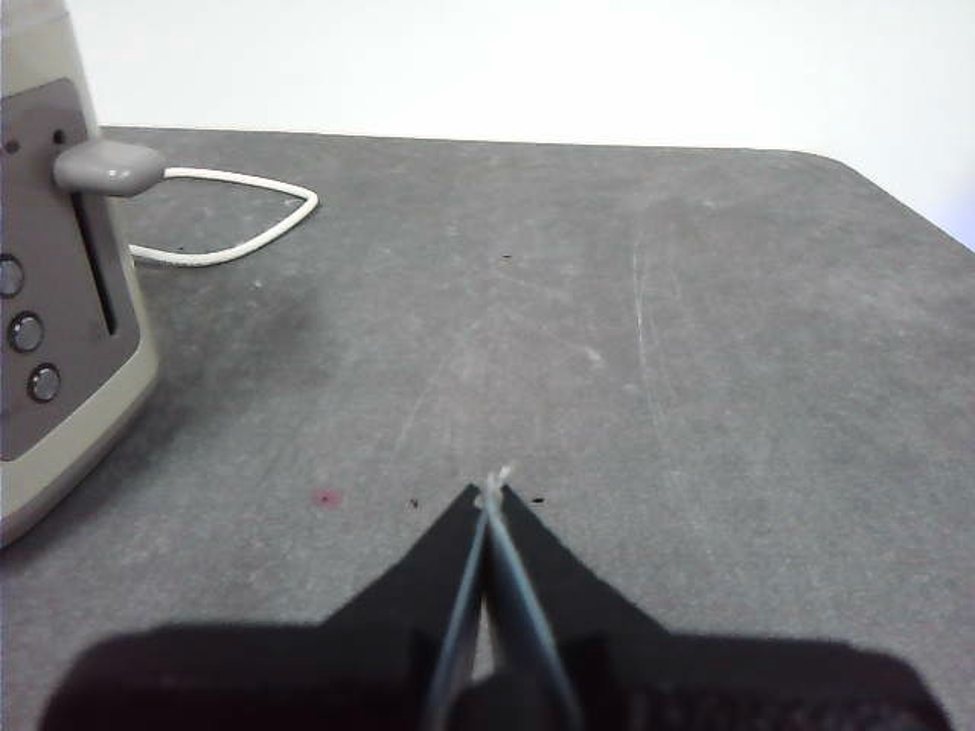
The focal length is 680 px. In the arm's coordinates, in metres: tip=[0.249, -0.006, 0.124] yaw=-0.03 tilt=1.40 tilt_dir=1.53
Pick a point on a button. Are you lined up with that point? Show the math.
Button: pixel (26, 332)
Spot straight below the gripper: below the picture
Error right in the picture ≈ -0.158 m
Error up in the picture ≈ 0.104 m
Picture right, in the arm's axes = (cos(yaw), sin(yaw)) = (cos(-0.03), sin(-0.03)) = (1.000, -0.030)
Picture up, in the arm's axes = (-sin(yaw), cos(yaw)) = (0.030, 1.000)
Move = error right * picture right + error up * picture up = -0.158 * (1.000, -0.030) + 0.104 * (0.030, 1.000) = (-0.155, 0.109) m
Goal = tip + move = (0.249, -0.006) + (-0.155, 0.109) = (0.094, 0.103) m
Length of the move = sqrt((-0.155)^2 + 0.109^2) = 0.189 m
Lined up (within 0.02 m)? 0.189 >= 0.02, so no
